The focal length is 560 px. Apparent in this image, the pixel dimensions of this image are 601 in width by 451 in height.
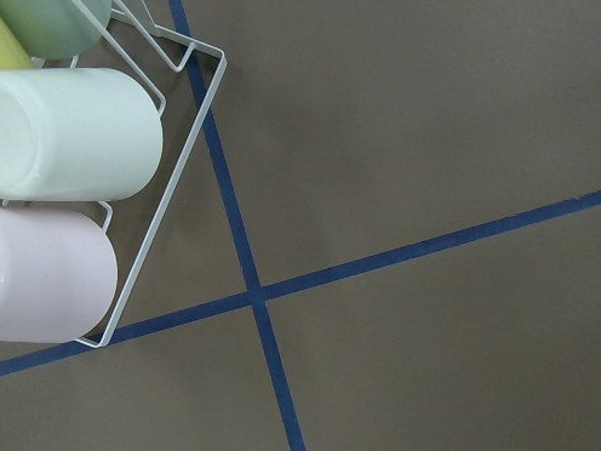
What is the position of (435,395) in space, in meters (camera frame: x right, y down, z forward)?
(0.092, 0.116, 0.382)

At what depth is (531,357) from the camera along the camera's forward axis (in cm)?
38.5

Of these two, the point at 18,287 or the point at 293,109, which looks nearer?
the point at 18,287

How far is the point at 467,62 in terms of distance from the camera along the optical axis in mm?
418

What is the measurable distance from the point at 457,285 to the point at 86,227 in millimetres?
246

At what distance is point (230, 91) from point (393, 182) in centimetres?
13.6

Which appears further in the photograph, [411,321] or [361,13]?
[361,13]

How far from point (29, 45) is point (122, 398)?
0.767ft

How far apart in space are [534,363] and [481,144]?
0.512 feet

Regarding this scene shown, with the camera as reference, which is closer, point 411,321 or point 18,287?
point 18,287

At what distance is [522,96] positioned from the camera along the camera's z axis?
414 mm

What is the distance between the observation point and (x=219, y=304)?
39.5 cm

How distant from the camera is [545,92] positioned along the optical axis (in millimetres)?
414

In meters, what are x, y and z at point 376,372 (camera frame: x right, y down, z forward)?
(0.052, 0.101, 0.385)

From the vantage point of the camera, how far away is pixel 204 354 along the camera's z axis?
0.389 metres

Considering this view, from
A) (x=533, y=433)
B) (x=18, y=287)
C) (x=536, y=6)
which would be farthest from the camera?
(x=536, y=6)

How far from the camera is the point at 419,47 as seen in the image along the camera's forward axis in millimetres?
421

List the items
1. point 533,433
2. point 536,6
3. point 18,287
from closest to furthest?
point 18,287 → point 533,433 → point 536,6

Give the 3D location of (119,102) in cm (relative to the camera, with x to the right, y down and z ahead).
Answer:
(-9.4, -6.4, 29.4)

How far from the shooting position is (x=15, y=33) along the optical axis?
0.307 meters

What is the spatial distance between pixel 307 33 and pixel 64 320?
268 mm

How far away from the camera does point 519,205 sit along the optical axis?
402 mm

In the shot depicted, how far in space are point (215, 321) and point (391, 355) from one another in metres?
0.125
